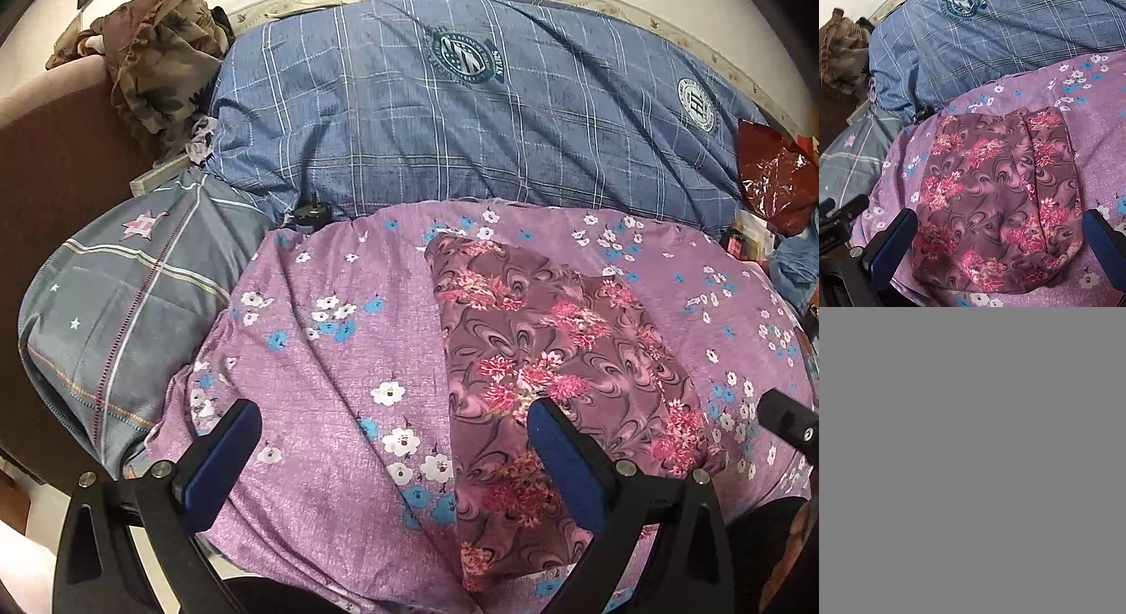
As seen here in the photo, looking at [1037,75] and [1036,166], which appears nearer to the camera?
[1036,166]

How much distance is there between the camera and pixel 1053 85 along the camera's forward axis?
1.302 ft

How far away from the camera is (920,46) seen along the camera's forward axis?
595 mm

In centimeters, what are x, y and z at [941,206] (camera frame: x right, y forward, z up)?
(-4.4, 26.3, -7.2)

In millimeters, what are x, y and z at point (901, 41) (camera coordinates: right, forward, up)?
(-280, 621, 414)

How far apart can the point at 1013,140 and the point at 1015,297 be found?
8.41 inches

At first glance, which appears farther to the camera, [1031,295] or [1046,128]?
[1046,128]

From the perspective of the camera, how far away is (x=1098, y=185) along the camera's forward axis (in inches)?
7.67

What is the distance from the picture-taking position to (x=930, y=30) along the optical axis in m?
0.549

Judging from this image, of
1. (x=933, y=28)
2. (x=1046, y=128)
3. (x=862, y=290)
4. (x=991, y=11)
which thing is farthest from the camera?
(x=933, y=28)

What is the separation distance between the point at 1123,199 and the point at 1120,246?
151mm

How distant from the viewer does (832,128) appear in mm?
712

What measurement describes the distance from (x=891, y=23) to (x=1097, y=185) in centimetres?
83.8

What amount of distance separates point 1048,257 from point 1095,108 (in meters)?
0.253

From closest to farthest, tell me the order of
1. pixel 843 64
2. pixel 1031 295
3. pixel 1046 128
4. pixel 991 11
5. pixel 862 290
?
pixel 862 290, pixel 1031 295, pixel 1046 128, pixel 991 11, pixel 843 64

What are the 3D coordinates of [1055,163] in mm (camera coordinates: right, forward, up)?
(104, 231, -12)

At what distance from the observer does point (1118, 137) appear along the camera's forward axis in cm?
21.5

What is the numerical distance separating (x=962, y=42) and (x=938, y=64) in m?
0.110

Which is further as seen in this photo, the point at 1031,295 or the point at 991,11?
the point at 991,11

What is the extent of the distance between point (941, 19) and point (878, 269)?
0.659 meters

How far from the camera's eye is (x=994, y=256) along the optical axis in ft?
0.609

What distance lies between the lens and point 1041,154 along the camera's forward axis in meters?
0.253

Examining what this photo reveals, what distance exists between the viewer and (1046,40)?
1.418 ft
